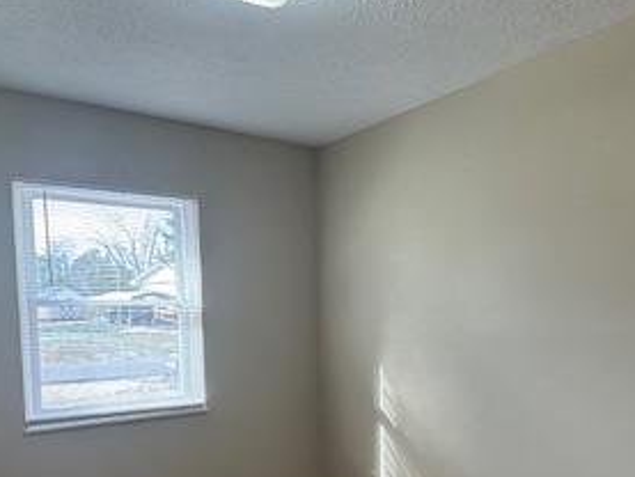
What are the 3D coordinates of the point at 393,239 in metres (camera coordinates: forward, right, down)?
(3.48, 0.46, 0.04)

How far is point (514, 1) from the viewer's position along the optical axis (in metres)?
2.32

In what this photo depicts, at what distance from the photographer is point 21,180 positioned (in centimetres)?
312

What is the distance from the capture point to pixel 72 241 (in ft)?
10.7

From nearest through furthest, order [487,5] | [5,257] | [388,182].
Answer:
[487,5] → [5,257] → [388,182]

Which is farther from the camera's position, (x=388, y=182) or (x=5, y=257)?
(x=388, y=182)

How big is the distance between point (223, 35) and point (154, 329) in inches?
65.9

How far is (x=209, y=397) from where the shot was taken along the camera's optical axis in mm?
3521

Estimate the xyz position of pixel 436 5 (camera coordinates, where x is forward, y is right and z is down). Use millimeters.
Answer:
(2371, 456, -828)

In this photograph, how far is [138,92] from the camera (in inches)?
126

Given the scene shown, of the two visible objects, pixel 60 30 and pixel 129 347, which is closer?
pixel 60 30

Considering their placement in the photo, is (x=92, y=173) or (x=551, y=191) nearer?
(x=551, y=191)

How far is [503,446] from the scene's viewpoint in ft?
8.67

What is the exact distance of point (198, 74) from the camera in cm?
298

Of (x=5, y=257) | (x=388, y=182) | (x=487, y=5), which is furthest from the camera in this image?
(x=388, y=182)

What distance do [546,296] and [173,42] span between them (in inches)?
75.7

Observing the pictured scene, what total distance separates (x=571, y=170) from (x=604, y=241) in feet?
1.15

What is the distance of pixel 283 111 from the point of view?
348 cm

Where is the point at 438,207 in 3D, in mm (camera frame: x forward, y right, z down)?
(3193, 662, -137)

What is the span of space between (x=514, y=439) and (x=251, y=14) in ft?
6.98

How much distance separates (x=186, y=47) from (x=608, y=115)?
176 cm

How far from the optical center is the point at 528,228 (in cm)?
269

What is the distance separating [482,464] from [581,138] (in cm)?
157
